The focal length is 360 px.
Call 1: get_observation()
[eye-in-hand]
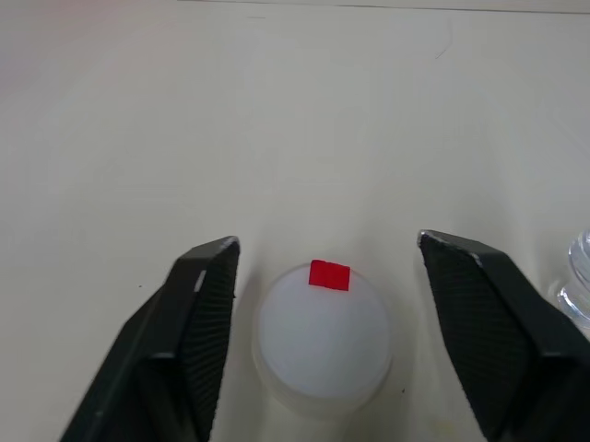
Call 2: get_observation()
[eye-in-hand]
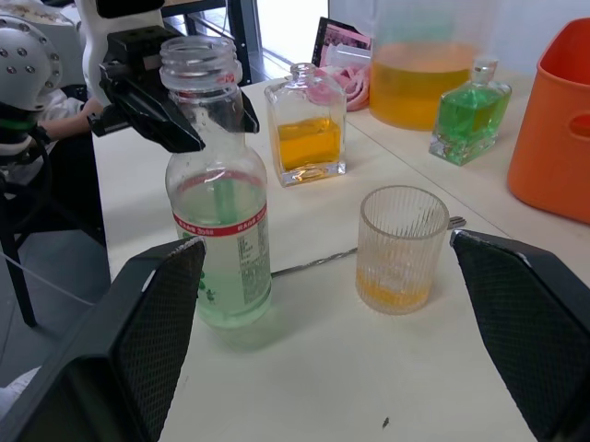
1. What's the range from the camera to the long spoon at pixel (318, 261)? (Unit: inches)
14.6
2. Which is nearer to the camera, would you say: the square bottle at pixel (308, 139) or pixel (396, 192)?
pixel (396, 192)
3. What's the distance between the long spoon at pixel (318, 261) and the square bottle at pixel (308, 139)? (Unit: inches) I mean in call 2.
6.2
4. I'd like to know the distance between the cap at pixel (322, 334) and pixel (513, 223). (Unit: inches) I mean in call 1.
3.2
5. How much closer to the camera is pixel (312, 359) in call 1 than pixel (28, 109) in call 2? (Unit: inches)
9.1
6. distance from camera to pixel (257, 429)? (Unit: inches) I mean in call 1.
3.4
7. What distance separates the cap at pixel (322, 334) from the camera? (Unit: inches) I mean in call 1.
3.6
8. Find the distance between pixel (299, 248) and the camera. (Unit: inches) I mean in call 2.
15.2
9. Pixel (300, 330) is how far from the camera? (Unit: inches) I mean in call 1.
3.7
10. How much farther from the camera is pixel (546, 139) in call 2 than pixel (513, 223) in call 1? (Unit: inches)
9.5
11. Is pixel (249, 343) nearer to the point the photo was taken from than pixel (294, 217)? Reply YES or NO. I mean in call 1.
YES
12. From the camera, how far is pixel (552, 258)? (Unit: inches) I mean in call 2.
2.8
